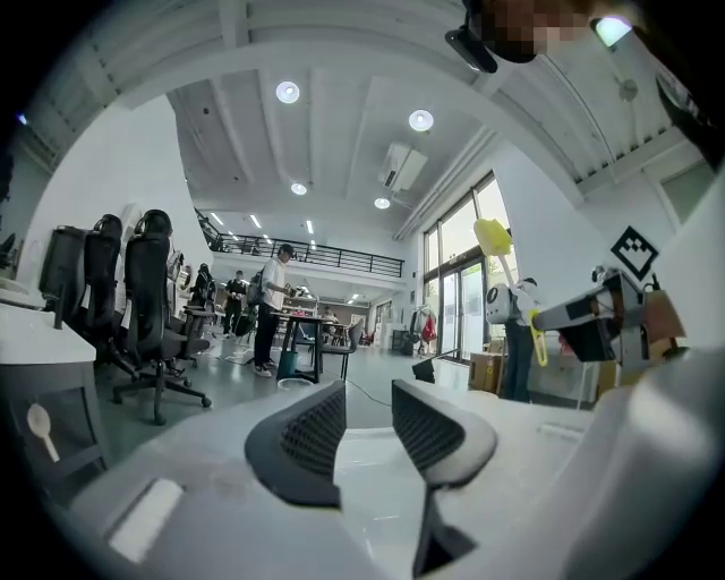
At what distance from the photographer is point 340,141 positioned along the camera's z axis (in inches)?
154.55

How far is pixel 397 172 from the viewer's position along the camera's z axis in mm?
3999

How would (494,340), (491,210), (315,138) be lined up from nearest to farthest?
(494,340), (491,210), (315,138)

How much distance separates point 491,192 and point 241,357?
564.4 centimetres

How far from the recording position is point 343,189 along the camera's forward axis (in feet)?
19.052

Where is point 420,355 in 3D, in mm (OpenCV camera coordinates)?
(1485, 1650, 4409)

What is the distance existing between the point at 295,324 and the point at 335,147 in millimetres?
5224

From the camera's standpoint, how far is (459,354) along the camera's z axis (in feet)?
11.818

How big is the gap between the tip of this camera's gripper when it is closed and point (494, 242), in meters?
0.293

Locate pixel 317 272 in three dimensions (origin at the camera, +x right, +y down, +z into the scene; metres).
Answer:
(-1.673, -0.773, 5.717)

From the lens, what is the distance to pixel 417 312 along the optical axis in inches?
183.60

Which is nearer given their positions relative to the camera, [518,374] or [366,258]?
[518,374]

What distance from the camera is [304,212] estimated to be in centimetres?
592.3

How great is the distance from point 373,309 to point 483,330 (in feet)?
14.669

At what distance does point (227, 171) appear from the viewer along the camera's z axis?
463.4 cm

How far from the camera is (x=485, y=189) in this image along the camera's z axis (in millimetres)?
3090

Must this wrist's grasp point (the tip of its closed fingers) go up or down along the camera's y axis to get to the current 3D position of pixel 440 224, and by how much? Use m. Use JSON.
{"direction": "up", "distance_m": 2.221}

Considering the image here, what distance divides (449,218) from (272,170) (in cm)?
642.8

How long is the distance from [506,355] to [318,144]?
6.603 metres

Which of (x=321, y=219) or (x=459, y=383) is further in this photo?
(x=321, y=219)

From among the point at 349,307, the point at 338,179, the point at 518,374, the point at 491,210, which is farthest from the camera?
the point at 349,307

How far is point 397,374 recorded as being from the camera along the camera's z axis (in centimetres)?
260.5

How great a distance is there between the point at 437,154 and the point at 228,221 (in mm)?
8630

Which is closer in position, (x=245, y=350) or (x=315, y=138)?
(x=245, y=350)

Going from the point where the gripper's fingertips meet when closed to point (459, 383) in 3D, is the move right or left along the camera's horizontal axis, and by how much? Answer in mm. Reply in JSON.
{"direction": "right", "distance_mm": 1354}

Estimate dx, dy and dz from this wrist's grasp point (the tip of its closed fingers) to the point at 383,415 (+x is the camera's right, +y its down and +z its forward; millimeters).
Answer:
(130, 925, 1107)

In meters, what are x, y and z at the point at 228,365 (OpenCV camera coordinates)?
(-1.675, 0.856, 1.653)
